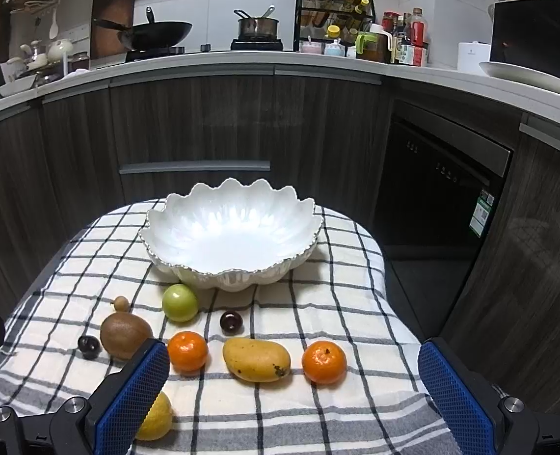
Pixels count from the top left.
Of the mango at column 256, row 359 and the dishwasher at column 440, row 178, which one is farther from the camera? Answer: The dishwasher
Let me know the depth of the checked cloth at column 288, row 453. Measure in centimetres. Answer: About 21.9 centimetres
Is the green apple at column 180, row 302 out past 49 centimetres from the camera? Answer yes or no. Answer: No
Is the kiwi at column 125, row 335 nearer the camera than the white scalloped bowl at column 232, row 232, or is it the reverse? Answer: The kiwi
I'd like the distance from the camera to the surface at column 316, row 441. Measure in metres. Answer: About 0.230 metres
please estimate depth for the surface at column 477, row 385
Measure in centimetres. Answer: About 6.7 centimetres
